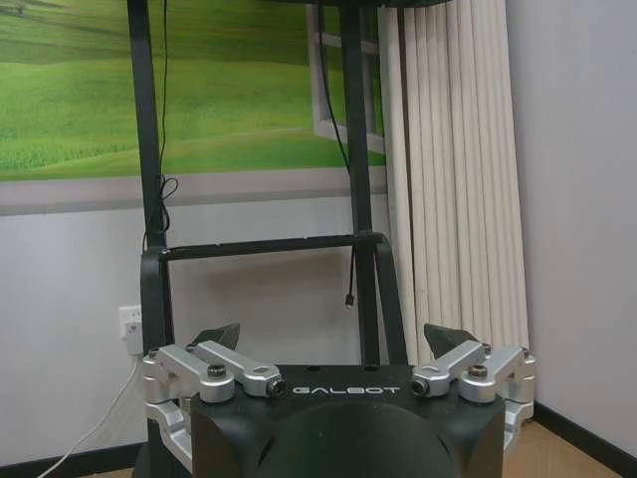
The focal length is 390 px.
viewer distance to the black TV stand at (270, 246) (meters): 0.796
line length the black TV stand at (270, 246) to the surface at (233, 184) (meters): 0.334
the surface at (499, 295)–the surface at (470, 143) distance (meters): 0.424
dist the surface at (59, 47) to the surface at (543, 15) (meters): 1.217
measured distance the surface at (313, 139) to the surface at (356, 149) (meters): 0.152
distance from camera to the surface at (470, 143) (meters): 1.043
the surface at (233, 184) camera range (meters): 1.056
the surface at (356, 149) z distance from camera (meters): 1.007
